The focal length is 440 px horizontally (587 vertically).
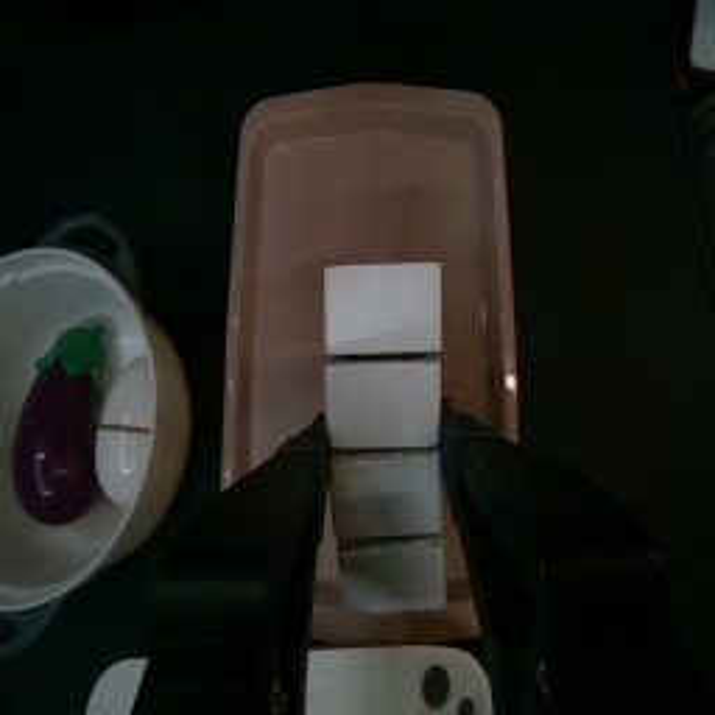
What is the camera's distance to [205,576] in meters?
0.071

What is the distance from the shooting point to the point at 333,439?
13.1cm

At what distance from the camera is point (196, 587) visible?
2.78 inches

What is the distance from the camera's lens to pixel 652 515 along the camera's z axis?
23.6 centimetres

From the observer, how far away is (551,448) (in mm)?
244

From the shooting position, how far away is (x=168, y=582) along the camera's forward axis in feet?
0.233

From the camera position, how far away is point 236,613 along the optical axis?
70mm

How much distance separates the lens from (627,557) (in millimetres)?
71

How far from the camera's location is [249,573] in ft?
0.234
